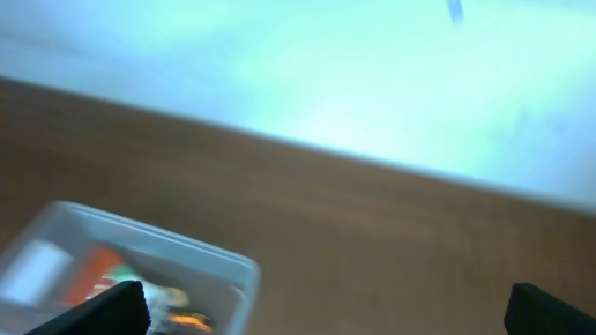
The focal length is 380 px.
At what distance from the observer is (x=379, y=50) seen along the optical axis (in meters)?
0.544

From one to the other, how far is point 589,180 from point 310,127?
1.641 feet

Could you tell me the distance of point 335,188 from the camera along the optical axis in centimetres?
71.0

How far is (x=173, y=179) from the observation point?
0.733m

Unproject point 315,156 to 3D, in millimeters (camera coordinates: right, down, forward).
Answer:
(37, -22, 758)

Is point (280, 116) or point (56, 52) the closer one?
point (280, 116)

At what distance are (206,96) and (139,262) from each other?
327 mm

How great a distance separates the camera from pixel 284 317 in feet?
1.878

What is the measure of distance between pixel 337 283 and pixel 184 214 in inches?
11.74

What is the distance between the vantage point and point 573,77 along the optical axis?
481mm

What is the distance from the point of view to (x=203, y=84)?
2.367 ft

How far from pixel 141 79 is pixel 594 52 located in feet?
2.498

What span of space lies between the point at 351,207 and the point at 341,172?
0.080 m

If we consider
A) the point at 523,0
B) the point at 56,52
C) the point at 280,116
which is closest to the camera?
the point at 523,0

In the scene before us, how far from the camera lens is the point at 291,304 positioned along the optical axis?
584mm

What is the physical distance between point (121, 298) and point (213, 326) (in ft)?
1.738

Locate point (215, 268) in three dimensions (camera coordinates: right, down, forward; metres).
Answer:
(-0.129, 0.159, 0.601)

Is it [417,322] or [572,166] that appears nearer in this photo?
[417,322]

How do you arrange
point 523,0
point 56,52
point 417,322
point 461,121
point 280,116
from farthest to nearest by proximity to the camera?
1. point 56,52
2. point 280,116
3. point 461,121
4. point 417,322
5. point 523,0

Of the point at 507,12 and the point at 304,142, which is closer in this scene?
the point at 507,12

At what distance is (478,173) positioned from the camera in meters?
0.677

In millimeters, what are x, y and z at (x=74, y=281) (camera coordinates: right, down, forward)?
(-352, 180, 615)

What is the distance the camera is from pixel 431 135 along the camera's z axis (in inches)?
25.15
